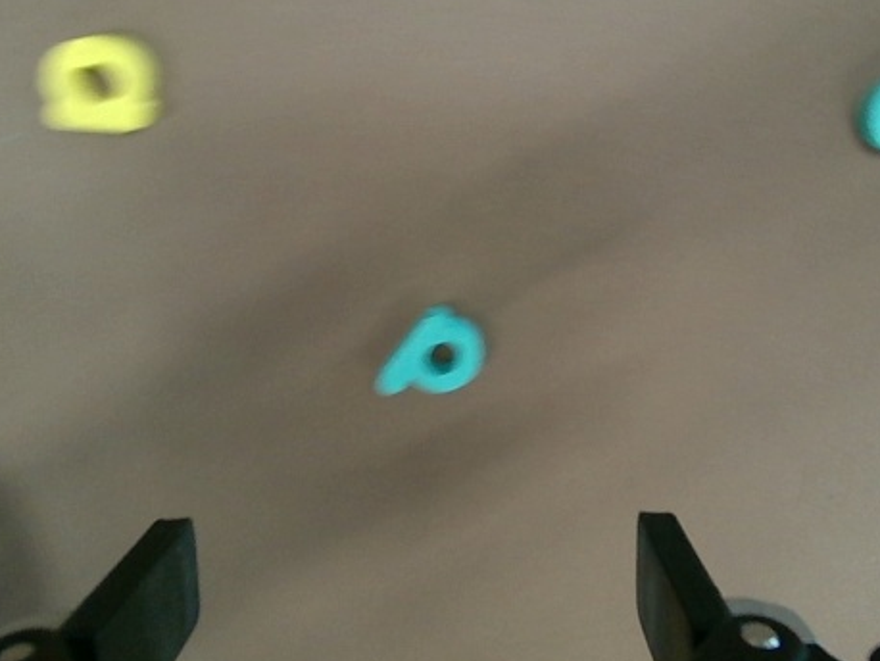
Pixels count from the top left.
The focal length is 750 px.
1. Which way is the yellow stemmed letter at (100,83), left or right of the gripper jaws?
I'm going with left.
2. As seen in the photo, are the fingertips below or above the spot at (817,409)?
In the photo, the fingertips are below the spot at (817,409).
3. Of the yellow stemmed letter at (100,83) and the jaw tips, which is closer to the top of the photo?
The yellow stemmed letter at (100,83) is closer to the top edge than the jaw tips.
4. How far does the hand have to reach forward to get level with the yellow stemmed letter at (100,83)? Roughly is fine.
About 2 in, forward only.
